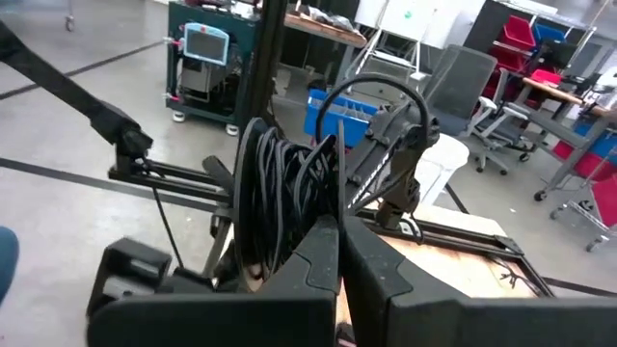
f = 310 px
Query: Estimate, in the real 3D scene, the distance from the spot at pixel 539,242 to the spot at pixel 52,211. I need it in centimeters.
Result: About 329.0cm, straight-line.
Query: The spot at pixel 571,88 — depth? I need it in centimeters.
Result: 346.2cm.
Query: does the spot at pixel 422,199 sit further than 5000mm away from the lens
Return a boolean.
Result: false
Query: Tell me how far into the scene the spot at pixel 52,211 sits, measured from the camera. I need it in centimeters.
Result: 151.2cm from the camera.
